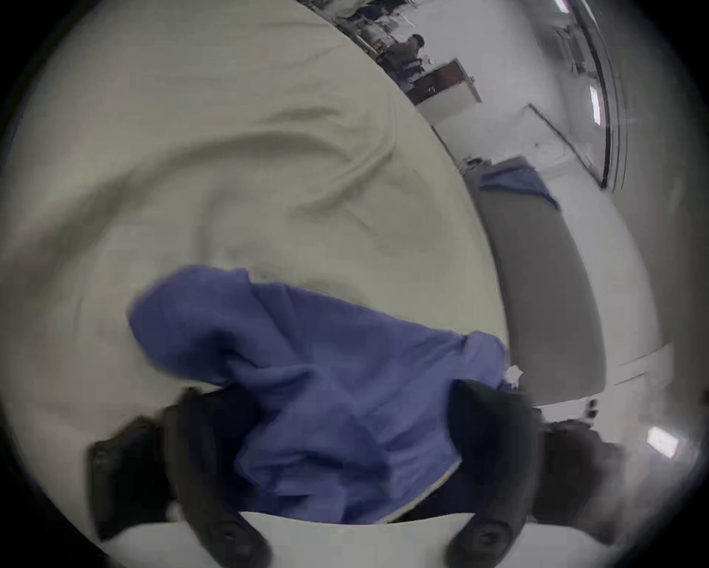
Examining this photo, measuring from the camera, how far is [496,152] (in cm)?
566.3

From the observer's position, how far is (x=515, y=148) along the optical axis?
5.215 meters

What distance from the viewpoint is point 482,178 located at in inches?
44.10

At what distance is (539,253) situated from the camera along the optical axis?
0.780m

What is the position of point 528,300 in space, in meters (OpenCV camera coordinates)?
(0.834, 0.074, 0.785)

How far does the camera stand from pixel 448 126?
5.345 m

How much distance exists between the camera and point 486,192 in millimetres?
1092

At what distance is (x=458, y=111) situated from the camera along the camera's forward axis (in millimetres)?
4735

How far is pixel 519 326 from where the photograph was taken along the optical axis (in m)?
0.794

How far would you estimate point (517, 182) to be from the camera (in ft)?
2.977

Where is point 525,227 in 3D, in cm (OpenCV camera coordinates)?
(91.9, -30.9, 86.1)
